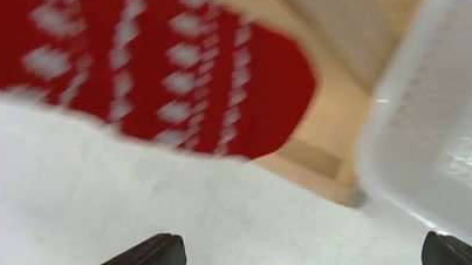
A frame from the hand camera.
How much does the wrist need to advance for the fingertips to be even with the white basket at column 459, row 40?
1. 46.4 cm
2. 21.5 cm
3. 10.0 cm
2
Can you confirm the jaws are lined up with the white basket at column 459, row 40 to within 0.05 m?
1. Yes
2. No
2
